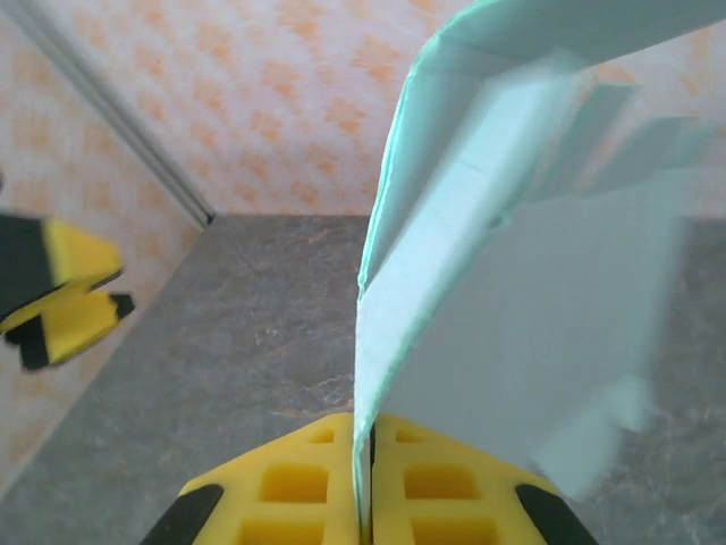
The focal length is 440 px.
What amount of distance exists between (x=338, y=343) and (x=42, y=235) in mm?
357

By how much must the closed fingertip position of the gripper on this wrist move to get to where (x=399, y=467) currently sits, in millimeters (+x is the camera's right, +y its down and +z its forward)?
(5, -4, -25)

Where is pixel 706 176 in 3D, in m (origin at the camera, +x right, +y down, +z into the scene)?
(0.327, -0.089, 0.424)

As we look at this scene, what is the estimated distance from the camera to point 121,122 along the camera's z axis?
0.737m

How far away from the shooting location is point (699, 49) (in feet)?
1.142

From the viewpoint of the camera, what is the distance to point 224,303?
2.200ft

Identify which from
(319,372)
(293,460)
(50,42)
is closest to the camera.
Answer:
(293,460)

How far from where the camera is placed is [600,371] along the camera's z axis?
38.9 cm

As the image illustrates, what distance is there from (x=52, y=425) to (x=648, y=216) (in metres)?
0.818

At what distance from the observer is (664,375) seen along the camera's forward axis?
374 millimetres

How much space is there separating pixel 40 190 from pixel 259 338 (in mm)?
419

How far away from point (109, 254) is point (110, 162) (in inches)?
24.15

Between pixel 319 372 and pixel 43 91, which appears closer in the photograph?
pixel 319 372

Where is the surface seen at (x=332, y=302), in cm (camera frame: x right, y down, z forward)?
(-4.5, 4.4, 58.3)

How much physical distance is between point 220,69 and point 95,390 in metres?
0.497

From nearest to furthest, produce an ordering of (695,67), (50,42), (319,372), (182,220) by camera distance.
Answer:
(695,67)
(319,372)
(50,42)
(182,220)

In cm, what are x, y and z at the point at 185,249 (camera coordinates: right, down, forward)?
(-36.1, -3.9, 87.7)

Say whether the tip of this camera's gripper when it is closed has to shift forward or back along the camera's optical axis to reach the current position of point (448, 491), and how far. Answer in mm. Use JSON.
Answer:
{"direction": "back", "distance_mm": 23}

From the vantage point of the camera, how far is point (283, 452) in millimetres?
73

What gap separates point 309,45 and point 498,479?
523mm

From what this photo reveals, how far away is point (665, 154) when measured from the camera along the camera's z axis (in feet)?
1.376

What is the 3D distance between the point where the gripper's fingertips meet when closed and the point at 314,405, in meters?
0.418

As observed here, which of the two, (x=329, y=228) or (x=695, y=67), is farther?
(x=329, y=228)

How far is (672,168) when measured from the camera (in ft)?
1.398

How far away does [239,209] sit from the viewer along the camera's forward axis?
84.4 centimetres

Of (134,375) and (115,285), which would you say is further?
(115,285)

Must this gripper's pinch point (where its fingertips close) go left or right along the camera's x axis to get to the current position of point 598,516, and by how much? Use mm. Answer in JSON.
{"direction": "right", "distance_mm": 173}
